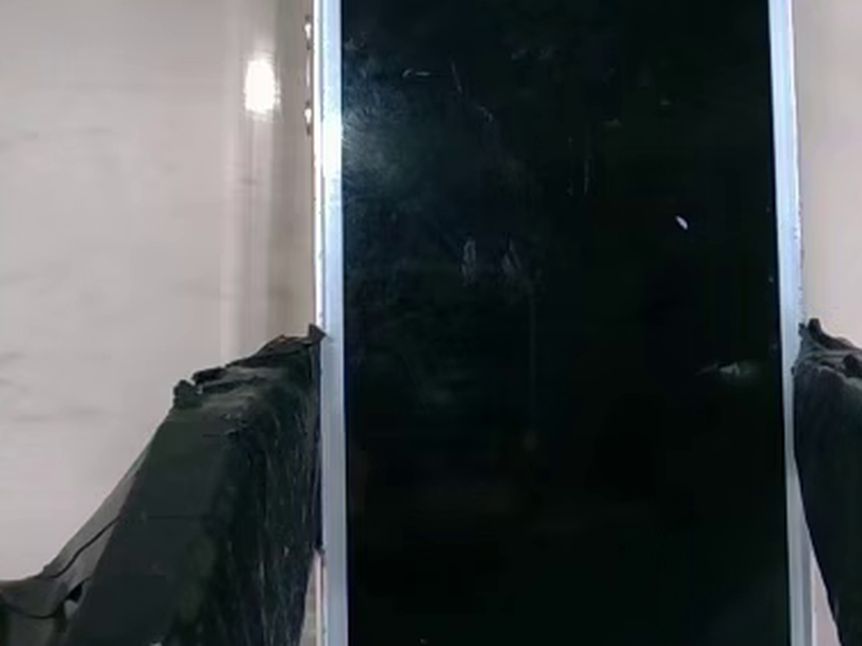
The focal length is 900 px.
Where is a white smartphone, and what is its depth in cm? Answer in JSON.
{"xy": [553, 308], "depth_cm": 9.6}
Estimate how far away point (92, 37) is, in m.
0.107
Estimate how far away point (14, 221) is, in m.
0.106
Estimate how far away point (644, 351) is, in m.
0.096
